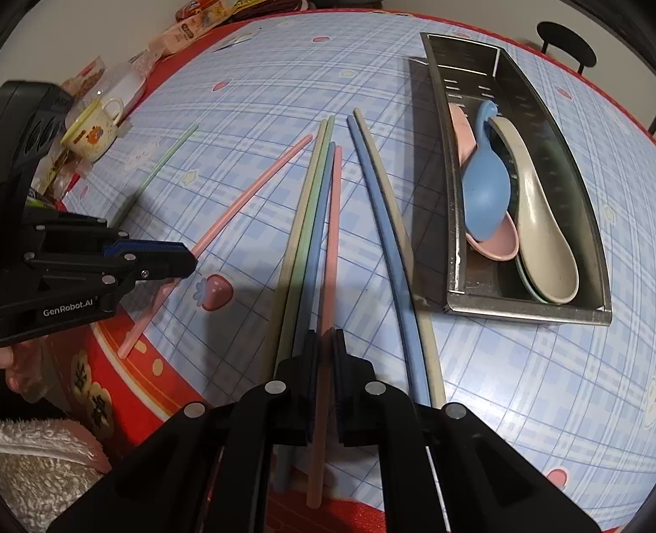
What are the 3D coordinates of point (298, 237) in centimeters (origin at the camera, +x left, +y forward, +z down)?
(1.7, 15.3, -1.7)

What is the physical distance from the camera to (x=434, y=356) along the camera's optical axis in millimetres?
113

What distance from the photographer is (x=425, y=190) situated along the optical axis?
0.502 feet

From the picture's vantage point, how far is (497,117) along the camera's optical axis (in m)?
0.142

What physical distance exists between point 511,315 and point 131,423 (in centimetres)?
24.5

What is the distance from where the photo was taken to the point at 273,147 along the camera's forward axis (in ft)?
0.626

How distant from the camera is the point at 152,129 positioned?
26.6 cm

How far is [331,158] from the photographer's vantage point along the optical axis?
17.3 cm

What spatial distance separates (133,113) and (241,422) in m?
0.542

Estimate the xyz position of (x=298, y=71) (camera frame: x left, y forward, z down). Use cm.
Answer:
(3.3, 24.0, -22.6)

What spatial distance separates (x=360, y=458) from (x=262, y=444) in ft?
0.264

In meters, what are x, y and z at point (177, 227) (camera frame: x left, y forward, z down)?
(0.118, 0.181, -0.031)

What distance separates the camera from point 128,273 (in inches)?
4.23

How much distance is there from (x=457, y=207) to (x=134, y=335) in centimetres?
22.2

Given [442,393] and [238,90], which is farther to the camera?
[238,90]

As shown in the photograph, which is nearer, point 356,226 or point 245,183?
point 356,226

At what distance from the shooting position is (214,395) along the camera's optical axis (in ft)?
0.424

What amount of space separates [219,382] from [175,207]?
0.146 m

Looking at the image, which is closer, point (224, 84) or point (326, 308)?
point (326, 308)

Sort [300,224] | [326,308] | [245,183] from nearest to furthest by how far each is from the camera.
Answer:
[326,308] < [300,224] < [245,183]

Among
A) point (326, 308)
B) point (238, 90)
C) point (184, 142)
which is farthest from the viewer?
point (238, 90)

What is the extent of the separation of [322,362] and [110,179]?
0.358m

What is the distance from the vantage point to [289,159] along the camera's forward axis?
0.182 m
